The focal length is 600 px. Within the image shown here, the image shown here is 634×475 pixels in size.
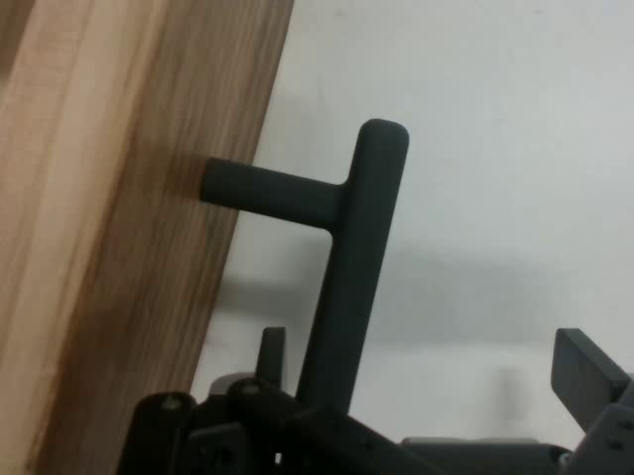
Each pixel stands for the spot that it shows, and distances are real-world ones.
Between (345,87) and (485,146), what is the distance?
0.208 ft

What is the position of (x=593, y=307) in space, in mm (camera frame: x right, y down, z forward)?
(105, 27, 231)

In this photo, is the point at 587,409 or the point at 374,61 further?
the point at 374,61

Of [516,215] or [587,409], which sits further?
[516,215]

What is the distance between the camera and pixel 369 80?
0.831 feet

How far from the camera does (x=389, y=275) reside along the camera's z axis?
23.8 centimetres

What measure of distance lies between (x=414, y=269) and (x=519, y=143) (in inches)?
2.64

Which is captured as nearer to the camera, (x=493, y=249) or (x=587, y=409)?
(x=587, y=409)

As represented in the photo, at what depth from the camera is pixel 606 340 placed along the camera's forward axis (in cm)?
22.9

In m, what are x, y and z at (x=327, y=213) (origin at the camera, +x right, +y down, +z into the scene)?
(0.003, -0.007, 0.165)

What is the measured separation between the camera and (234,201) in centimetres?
17.3

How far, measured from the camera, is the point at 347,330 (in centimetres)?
15.7

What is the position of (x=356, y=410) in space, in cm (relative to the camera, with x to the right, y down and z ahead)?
(1.5, 6.7, 23.1)

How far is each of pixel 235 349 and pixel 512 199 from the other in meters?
0.13

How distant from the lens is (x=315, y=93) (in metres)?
0.25

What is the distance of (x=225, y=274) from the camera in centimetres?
24.3

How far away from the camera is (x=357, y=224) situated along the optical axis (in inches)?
6.28

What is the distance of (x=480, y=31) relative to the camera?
25.4 centimetres

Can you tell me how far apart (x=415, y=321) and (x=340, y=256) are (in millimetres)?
86

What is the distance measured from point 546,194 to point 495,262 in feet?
0.11

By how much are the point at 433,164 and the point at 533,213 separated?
44 mm
